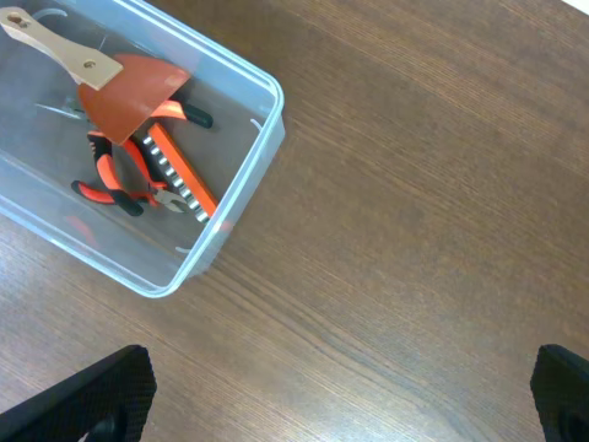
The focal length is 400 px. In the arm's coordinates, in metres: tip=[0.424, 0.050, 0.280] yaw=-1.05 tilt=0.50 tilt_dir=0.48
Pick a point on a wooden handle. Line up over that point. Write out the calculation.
Wooden handle: pixel (91, 68)
Where the gripper would land: (332, 277)
Error right in the picture ≈ -0.225 m
Error up in the picture ≈ 0.195 m
Picture right, in the arm's axes = (cos(yaw), sin(yaw)) = (cos(-1.05), sin(-1.05)) = (0.498, -0.867)
Picture up, in the arm's axes = (-sin(yaw), cos(yaw)) = (0.867, 0.498)
Move = error right * picture right + error up * picture up = -0.225 * (0.498, -0.867) + 0.195 * (0.867, 0.498) = (0.057, 0.292) m
New position = tip + move = (0.424, 0.050) + (0.057, 0.292) = (0.481, 0.342) m
Length of the move = sqrt(0.057^2 + 0.292^2) = 0.298 m
Lined up to begin with (within 0.02 m)? 0.298 >= 0.02, so no
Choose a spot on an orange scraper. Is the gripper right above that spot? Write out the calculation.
Orange scraper: pixel (129, 84)
Where the gripper would land: (332, 277)
Error right in the picture ≈ -0.190 m
Error up in the picture ≈ 0.181 m
Picture right, in the arm's axes = (cos(yaw), sin(yaw)) = (cos(-1.05), sin(-1.05)) = (0.498, -0.867)
Picture up, in the arm's axes = (-sin(yaw), cos(yaw)) = (0.867, 0.498)
Move = error right * picture right + error up * picture up = -0.190 * (0.498, -0.867) + 0.181 * (0.867, 0.498) = (0.062, 0.255) m
New position = tip + move = (0.424, 0.050) + (0.062, 0.255) = (0.486, 0.305) m
Length of the move = sqrt(0.062^2 + 0.255^2) = 0.262 m
Lined up (within 0.02 m)? 0.262 >= 0.02, so no
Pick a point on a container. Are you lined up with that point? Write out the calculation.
Container: pixel (17, 145)
Where the gripper would land: (332, 277)
Error right in the picture ≈ -0.313 m
Error up in the picture ≈ 0.129 m
Picture right, in the arm's axes = (cos(yaw), sin(yaw)) = (cos(-1.05), sin(-1.05)) = (0.498, -0.867)
Picture up, in the arm's axes = (-sin(yaw), cos(yaw)) = (0.867, 0.498)
Move = error right * picture right + error up * picture up = -0.313 * (0.498, -0.867) + 0.129 * (0.867, 0.498) = (-0.044, 0.336) m
New position = tip + move = (0.424, 0.050) + (-0.044, 0.336) = (0.380, 0.386) m
Length of the move = sqrt((-0.044)^2 + 0.336^2) = 0.339 m
Lined up (within 0.02 m)? 0.339 >= 0.02, so no
